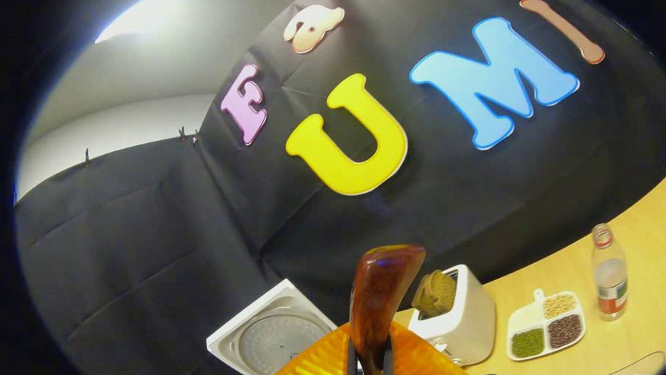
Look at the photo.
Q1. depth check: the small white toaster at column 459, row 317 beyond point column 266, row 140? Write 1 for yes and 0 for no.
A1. 0

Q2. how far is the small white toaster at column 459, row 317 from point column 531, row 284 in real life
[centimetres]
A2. About 26.6 cm

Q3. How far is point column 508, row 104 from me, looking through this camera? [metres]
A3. About 0.406 m

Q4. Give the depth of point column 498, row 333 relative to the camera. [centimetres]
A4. About 31.5 cm

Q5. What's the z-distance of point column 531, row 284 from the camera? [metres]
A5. About 0.369 m

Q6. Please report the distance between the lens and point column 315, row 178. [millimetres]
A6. About 734 mm

